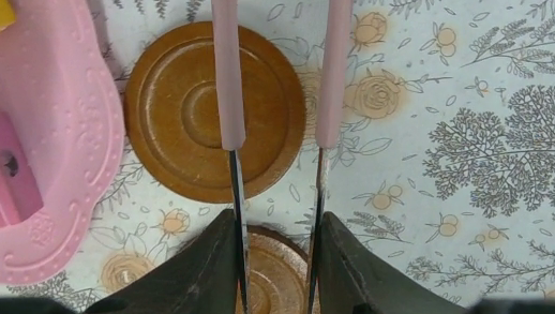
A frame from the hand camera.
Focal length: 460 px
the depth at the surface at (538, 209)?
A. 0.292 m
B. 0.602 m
A
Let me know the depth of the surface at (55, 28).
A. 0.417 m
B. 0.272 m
B
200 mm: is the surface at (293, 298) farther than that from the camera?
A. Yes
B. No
A
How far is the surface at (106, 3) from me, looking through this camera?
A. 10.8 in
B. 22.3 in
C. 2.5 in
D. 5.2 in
A
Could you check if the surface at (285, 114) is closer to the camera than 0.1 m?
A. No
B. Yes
A
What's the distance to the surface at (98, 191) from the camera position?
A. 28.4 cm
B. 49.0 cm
A
